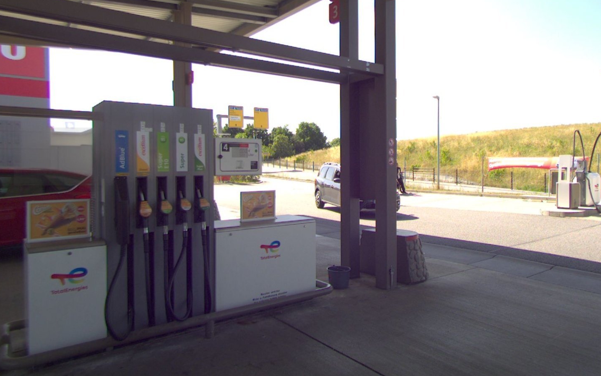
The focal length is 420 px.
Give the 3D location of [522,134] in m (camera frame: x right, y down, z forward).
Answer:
(27.93, -6.49, 50.19)

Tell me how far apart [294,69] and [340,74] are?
0.73 metres

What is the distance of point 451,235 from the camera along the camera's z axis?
8.97m

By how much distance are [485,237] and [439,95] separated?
15.1 metres

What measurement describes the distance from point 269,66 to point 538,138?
49071 mm

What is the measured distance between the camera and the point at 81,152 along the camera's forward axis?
3434 millimetres

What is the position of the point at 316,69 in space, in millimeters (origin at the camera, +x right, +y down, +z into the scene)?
(215, -1464, 5274)

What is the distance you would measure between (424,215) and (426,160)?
40134 mm

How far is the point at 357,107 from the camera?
5.68 meters

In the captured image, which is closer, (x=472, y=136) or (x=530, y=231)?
(x=530, y=231)

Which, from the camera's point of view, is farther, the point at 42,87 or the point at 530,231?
the point at 42,87

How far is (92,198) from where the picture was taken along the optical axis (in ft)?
12.0

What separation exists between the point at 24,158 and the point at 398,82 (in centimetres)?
394

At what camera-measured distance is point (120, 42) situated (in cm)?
399

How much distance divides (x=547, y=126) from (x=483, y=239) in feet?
191

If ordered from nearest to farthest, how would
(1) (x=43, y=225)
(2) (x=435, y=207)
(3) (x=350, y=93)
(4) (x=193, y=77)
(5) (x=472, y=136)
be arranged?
(1) (x=43, y=225) → (3) (x=350, y=93) → (4) (x=193, y=77) → (2) (x=435, y=207) → (5) (x=472, y=136)

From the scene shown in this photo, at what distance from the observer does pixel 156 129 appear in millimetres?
3717

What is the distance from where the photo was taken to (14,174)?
3.20 metres

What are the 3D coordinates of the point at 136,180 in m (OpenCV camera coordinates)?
(-1.37, -0.06, 3.62)

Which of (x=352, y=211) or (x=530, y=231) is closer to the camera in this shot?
(x=352, y=211)

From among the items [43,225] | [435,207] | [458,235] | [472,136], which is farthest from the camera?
[472,136]

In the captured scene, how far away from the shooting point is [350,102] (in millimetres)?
5634

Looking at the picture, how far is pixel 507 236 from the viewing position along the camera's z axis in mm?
8723
